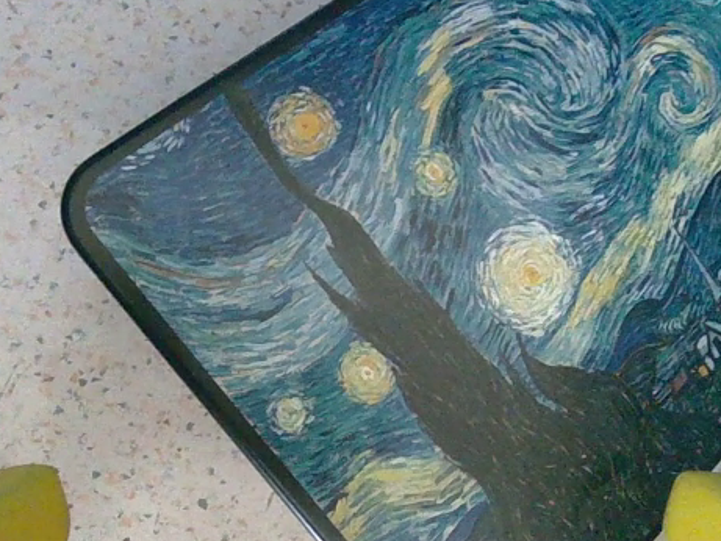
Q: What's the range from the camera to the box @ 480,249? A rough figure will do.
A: approximately 6 inches
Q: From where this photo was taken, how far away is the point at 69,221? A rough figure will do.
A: approximately 5 inches
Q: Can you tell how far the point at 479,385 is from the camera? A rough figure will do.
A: approximately 6 inches
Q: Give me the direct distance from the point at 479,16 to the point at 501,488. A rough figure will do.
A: approximately 5 inches
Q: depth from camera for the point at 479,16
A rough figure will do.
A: approximately 7 inches
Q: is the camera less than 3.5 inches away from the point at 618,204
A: nope
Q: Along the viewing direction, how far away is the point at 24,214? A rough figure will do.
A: approximately 8 inches
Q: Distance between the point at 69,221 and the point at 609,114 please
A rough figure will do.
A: approximately 6 inches
